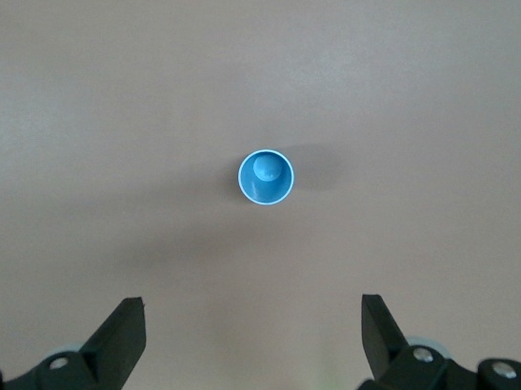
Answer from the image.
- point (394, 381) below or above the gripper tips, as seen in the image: below
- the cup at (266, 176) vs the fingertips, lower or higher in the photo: higher
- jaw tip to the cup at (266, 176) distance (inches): 17.7
